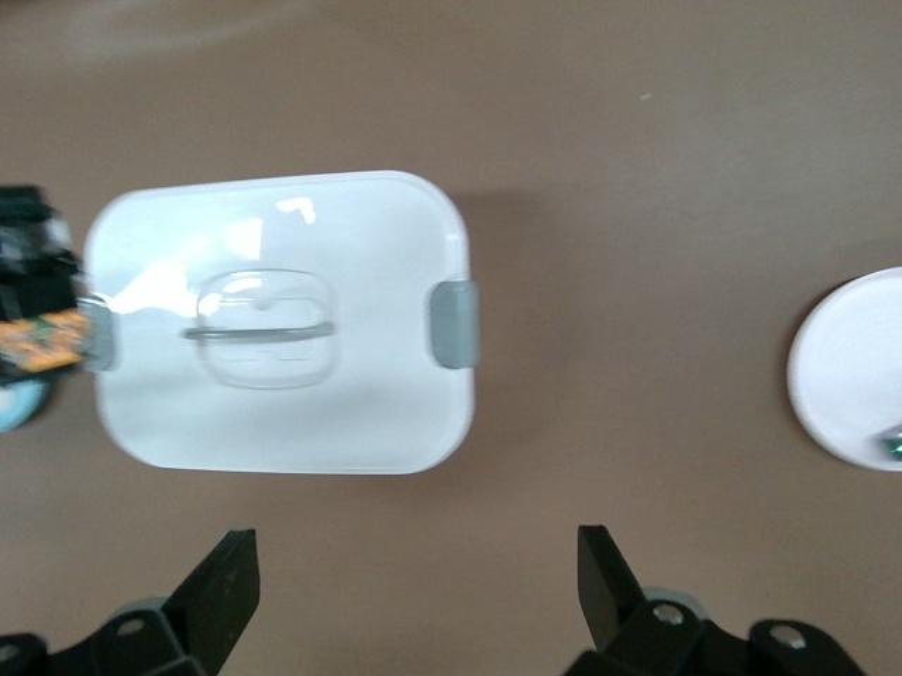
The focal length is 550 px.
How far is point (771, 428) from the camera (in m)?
0.525
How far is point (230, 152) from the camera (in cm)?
58.8
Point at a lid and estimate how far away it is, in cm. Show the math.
Pixel: (354, 409)
Edge pixels: (273, 179), (293, 472)
Span in the image = sqrt((293 - 273)^2 + (472 - 179)^2) = 294 px
True span: about 24.2 cm
Distance = focal length * true span / span in the image = 550 * 24.2 / 294 = 45.3 cm
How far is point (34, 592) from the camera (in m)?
0.688
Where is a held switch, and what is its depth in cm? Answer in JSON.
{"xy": [41, 342], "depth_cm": 35.1}
